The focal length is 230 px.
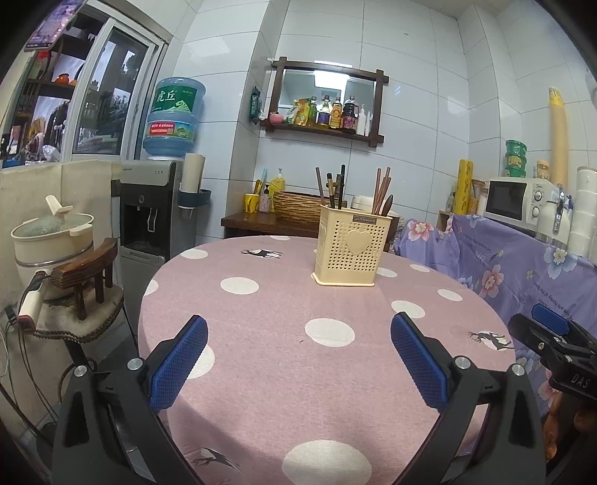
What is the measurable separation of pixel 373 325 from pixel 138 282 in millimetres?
1060

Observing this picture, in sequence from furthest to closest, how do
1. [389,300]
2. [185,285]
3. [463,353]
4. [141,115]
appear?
[141,115] > [389,300] > [185,285] > [463,353]

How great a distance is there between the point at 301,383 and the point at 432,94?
182.0 centimetres

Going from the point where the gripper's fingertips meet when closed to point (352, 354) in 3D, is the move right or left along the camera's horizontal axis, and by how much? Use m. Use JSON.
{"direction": "right", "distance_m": 0.068}

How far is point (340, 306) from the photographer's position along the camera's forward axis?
1.255 ft

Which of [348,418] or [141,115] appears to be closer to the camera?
[348,418]

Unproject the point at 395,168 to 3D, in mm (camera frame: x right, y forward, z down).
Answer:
(627, 1333, -533)

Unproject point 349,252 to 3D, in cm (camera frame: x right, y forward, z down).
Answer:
(10.1, 45.0, 0.3)

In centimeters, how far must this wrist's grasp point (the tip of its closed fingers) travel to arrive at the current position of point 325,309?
24.9

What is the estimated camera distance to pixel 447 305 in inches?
16.48

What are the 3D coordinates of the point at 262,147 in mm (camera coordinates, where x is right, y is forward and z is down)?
(-235, 1369, -671)

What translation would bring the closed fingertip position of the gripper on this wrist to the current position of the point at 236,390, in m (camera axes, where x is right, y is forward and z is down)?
(-0.060, 0.055, 0.101)

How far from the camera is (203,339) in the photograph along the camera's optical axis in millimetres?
104

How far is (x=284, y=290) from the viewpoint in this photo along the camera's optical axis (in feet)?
1.366

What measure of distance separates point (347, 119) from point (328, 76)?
40.8 centimetres

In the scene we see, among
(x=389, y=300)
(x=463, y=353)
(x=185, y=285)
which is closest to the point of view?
(x=463, y=353)

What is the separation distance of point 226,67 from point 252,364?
4.315 ft

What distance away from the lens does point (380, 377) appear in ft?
0.731

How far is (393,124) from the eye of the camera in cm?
125.0

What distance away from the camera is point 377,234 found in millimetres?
447

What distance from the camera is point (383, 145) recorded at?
1299 mm

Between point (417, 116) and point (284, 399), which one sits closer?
point (284, 399)

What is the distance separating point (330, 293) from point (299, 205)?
2.185ft

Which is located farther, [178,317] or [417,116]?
[417,116]

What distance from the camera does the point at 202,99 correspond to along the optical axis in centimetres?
86.9

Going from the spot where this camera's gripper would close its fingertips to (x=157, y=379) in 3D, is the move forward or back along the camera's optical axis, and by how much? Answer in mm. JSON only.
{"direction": "back", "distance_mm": 71}

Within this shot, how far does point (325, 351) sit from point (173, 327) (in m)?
0.200
